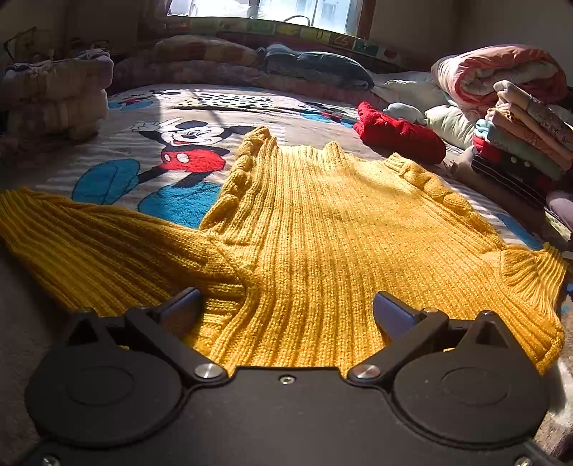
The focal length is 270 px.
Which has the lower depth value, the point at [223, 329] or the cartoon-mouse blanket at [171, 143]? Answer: The point at [223, 329].
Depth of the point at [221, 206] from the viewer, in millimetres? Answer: Approximately 192 mm.
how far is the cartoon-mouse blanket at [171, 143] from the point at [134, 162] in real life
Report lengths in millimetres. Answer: Approximately 86 mm.
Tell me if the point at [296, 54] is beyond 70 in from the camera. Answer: No.
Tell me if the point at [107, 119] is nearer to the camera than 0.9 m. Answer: Yes.
